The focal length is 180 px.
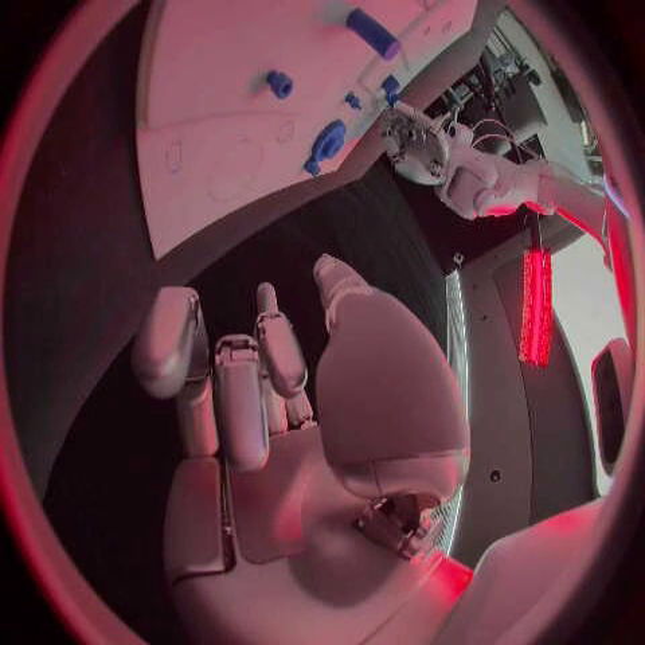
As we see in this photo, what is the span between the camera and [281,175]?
218 mm

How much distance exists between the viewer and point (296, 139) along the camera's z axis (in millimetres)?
172

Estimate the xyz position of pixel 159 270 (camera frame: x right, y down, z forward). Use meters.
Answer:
(-0.175, -0.045, 0.151)

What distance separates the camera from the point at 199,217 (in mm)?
149

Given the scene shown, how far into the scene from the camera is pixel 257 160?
15.5 cm

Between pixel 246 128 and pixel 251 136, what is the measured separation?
13 mm

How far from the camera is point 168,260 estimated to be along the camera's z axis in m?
0.16

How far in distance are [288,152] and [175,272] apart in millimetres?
185

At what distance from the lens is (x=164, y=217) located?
0.11 m

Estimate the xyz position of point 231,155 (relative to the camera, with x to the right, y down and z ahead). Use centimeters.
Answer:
(-7.6, -11.7, 12.2)

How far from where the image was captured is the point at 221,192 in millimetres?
150

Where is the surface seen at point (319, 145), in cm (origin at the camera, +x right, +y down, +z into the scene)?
(0.2, -19.5, 20.5)

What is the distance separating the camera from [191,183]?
0.11m

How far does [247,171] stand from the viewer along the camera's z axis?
0.16 meters

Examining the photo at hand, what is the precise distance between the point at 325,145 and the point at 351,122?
7.0cm
